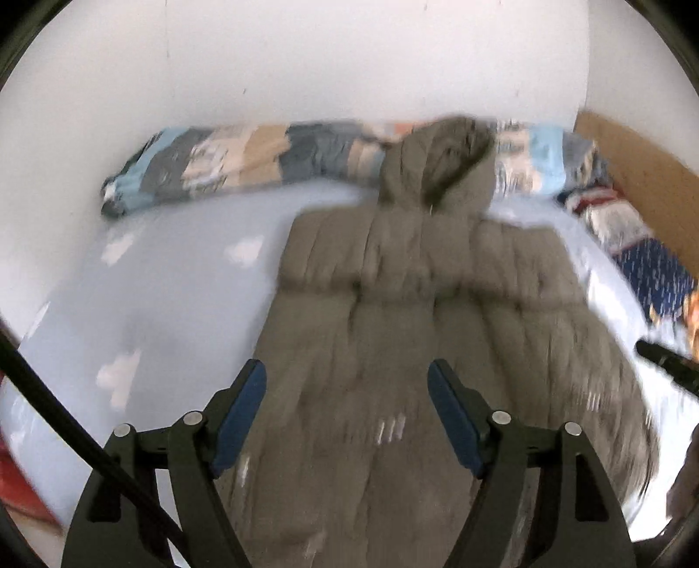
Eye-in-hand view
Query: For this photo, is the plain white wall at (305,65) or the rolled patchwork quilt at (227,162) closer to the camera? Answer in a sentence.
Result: Checking the plain white wall at (305,65) against the rolled patchwork quilt at (227,162), the one with less depth is the rolled patchwork quilt.
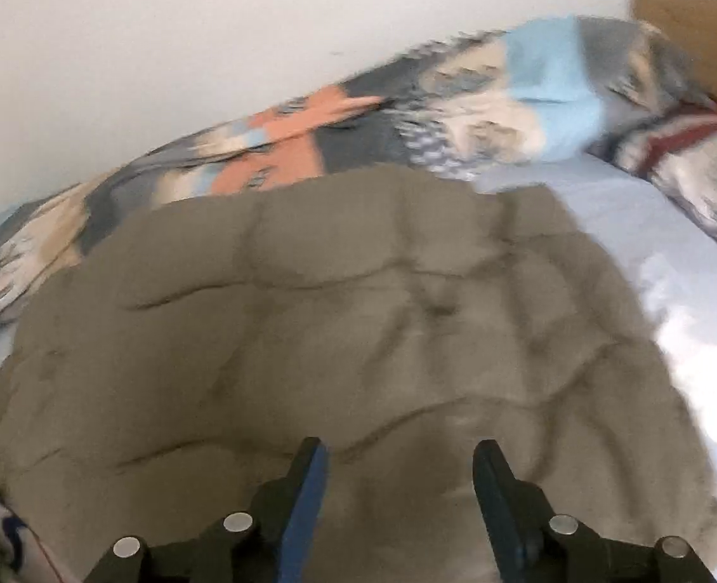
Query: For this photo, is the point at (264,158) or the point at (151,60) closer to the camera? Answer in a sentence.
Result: Checking the point at (264,158) against the point at (151,60), the one with less depth is the point at (264,158).
